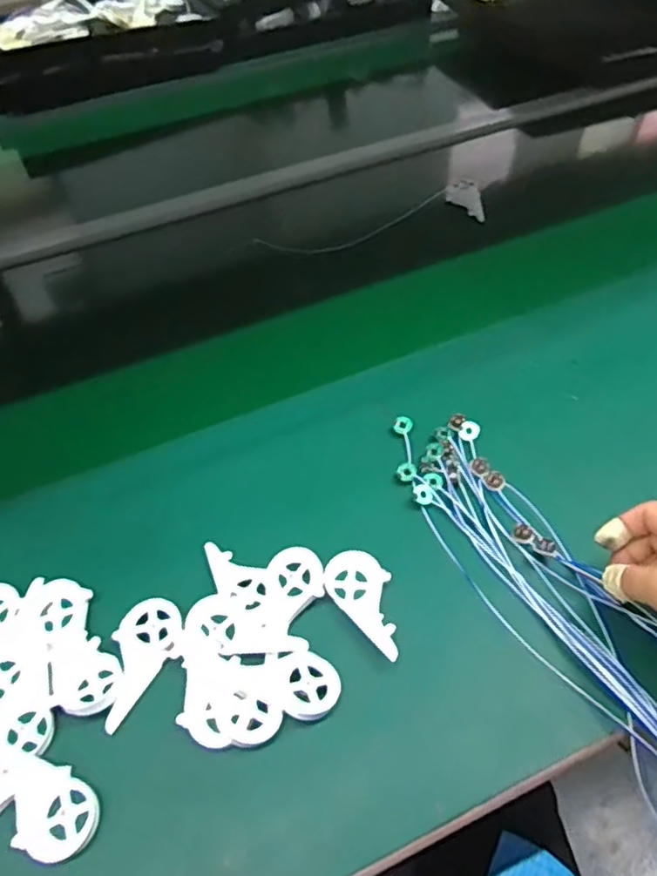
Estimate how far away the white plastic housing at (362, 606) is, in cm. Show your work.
Edge pixels: (323, 572), (398, 651)
Physical span ≈ 8.4 cm
Span in pixels = √((398 − 323)² + (651 − 572)²) = 109 px
Focal length ≈ 630 px
Depth = focal length × physical span / span in pixels = 630 × 8.4 / 109 = 48.6 cm
